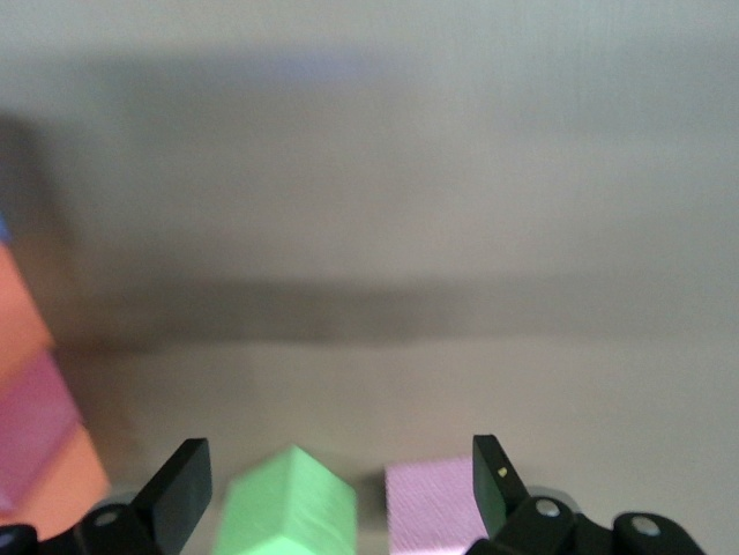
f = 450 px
Compared with the orange block @ [73, 485], which side edge of the frame is the green cube @ [289, 508] farther from, left or right?
left
To stop the orange block @ [73, 485] from being pushed sideways into the pink block @ [434, 519], which side of the orange block @ [73, 485] should a stopper go on, left or right, as the camera sees it?
right
Looking from the camera, on which side of the pink block @ [434, 519] would you find the green cube @ [289, 508], left or right?
left
